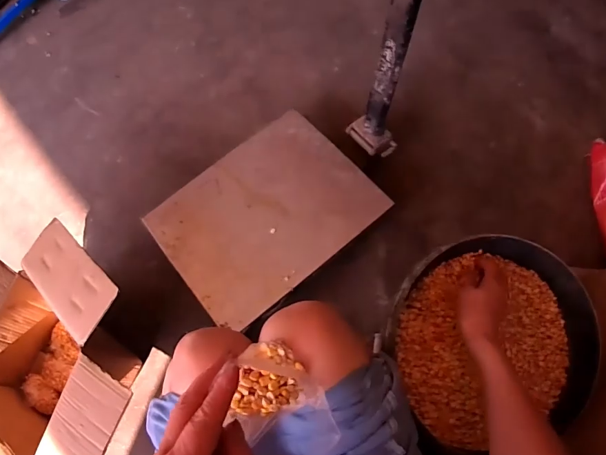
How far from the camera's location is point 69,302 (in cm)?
63.9

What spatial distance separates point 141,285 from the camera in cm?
84.9

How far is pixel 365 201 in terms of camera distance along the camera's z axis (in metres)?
0.856

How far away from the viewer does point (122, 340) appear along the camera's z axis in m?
0.841

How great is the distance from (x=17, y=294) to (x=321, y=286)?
644 millimetres

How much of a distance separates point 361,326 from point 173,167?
0.600 meters

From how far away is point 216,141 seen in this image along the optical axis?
1072 mm

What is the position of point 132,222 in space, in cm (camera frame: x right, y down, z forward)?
(-41.0, -1.1, 96.8)

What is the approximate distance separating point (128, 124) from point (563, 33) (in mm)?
1520

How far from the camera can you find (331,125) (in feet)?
3.508

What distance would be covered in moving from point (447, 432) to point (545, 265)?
285 millimetres

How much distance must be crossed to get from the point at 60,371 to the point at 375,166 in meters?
0.876

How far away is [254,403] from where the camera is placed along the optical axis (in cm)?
36.2

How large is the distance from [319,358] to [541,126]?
3.395 feet

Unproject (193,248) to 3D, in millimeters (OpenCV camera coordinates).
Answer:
(-215, 41, 819)

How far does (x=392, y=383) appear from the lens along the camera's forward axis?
40.2cm

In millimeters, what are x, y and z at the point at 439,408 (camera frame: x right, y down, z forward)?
(186, 250, 527)

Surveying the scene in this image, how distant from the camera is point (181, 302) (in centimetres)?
80.7
